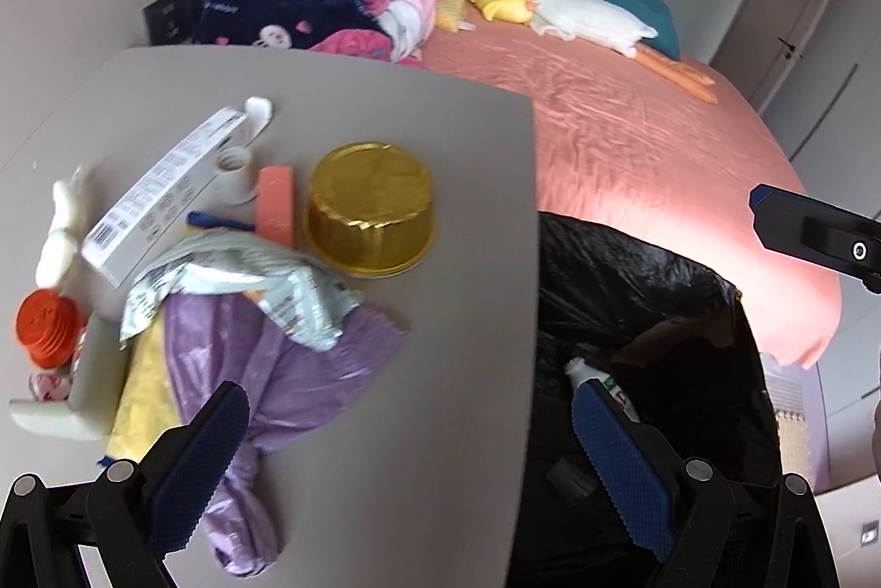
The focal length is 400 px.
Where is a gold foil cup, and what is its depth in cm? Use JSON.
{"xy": [371, 208], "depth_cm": 20.0}
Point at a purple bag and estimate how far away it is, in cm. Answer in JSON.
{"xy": [276, 376], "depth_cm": 17.6}
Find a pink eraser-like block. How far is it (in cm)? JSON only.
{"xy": [276, 205], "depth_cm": 21.3}
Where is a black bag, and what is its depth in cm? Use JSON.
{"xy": [638, 292], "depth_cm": 41.6}
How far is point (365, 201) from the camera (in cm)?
20.1
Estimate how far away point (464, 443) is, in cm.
17.9
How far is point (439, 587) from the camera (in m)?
0.140
